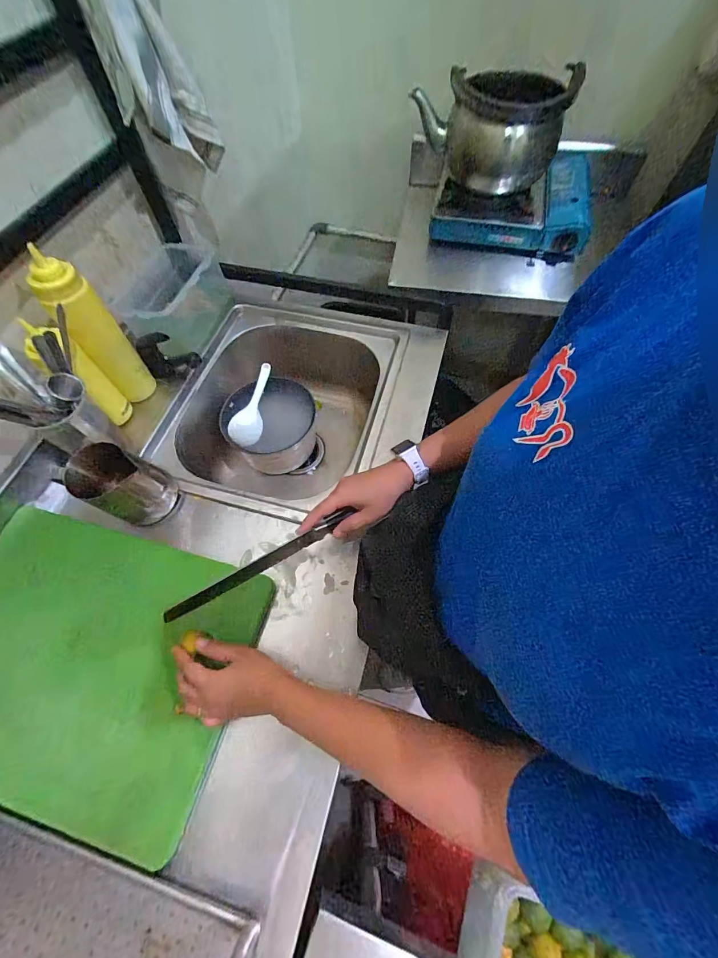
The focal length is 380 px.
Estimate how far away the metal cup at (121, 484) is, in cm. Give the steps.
Opposite edges: (69, 457), (175, 509)
Real size across the line of sight ≈ 15.5 cm
Size in pixels = sqrt((175 - 69)^2 + (509 - 457)^2) = 118 px
Distance from the camera = focal length * real size / size in pixels = 380 * 15.5 / 118 = 49.9 cm
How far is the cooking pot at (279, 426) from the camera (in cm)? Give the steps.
Opposite edges: (271, 376), (271, 475)
Real size across the line of sight ≈ 19.6 cm
Size in pixels = 475 - 376 = 99 px
Distance from the camera = focal length * real size / size in pixels = 380 * 19.6 / 99 = 75.2 cm
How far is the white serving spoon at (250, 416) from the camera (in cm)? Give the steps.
Opposite edges: (262, 364), (250, 447)
Real size across the line of sight ≈ 15.8 cm
Size in pixels = sqrt((262 - 250)^2 + (447 - 364)^2) = 84 px
Distance from the camera = focal length * real size / size in pixels = 380 * 15.8 / 84 = 71.5 cm
